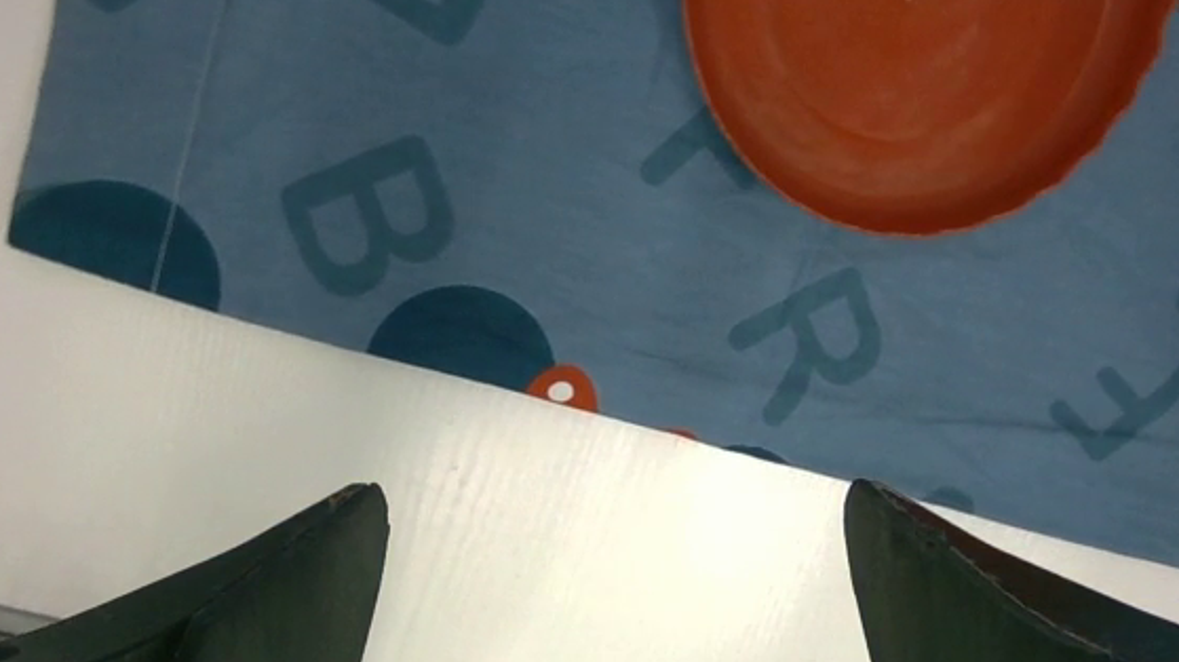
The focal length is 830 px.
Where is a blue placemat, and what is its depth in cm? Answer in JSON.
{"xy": [397, 123], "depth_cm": 28.9}
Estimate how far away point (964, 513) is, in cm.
35.2
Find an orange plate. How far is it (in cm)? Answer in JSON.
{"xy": [914, 53], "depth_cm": 29.8}
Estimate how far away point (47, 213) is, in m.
0.29
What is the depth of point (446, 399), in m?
0.32
